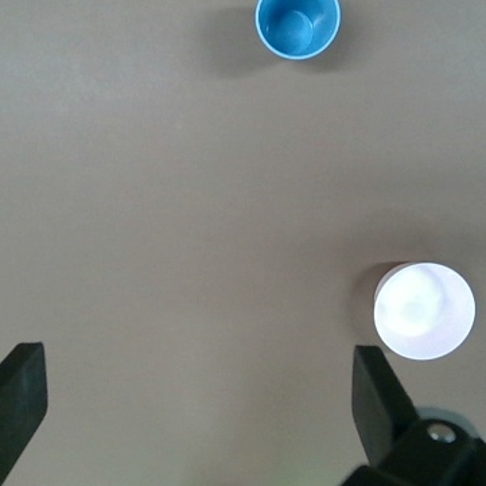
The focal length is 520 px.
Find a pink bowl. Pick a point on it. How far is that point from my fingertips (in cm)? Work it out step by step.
Where the fingertips would meet: pixel (198, 376), depth ≈ 16.4 cm
Pink bowl: pixel (426, 311), depth ≈ 63.3 cm
Forward = object depth − fingertip depth = 63.3 − 16.4 = 46.9 cm
Right of the fingertips ≈ 24.7 cm
Down from the fingertips ≈ 9.9 cm
Total distance = √(forward² + right² + down²) = √(46.9² + 24.7² + 9.9²) = 53.9 cm
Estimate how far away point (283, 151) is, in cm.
62.6
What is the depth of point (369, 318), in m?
0.649
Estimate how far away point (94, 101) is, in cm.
62.3
